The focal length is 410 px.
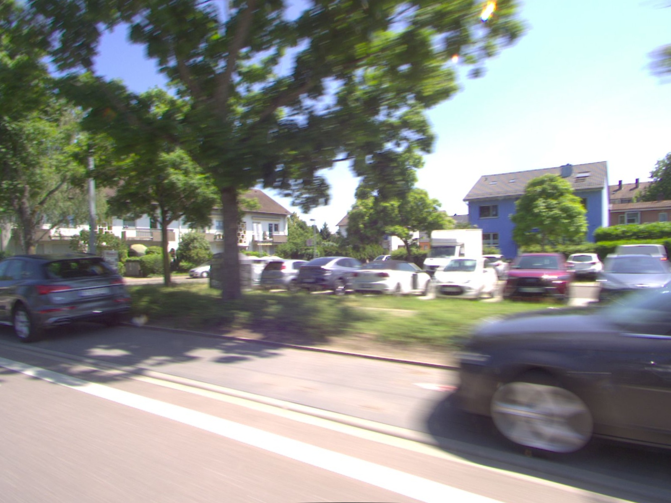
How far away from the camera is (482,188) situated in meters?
44.8

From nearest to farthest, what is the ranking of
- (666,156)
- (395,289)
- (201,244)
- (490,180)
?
(395,289), (201,244), (490,180), (666,156)

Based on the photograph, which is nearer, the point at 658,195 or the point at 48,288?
the point at 48,288

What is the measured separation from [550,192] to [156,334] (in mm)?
26344

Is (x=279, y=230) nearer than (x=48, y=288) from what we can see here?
No

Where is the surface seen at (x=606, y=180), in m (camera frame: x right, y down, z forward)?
(27.83, -6.95, 41.63)

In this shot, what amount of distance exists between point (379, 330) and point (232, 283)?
3.86m

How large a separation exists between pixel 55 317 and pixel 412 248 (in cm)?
2732

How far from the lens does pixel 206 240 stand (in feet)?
138

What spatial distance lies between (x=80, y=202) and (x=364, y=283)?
24.6 meters

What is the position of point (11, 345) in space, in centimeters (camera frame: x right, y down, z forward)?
(-617, 173, 799)

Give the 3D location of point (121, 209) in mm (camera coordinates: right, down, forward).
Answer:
(-11685, -2192, 22897)

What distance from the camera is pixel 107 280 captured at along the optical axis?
8.65 meters

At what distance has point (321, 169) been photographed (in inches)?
557

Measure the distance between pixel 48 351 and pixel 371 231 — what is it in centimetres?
2487

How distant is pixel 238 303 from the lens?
8.85m

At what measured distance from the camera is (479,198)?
42.1 m

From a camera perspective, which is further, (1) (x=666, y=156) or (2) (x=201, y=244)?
(1) (x=666, y=156)

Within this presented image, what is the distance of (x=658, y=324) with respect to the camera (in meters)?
2.77

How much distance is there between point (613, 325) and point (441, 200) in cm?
3141

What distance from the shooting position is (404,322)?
22.0ft

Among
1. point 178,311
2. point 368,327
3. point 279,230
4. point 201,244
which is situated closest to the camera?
point 368,327

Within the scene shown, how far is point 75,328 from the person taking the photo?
9393mm
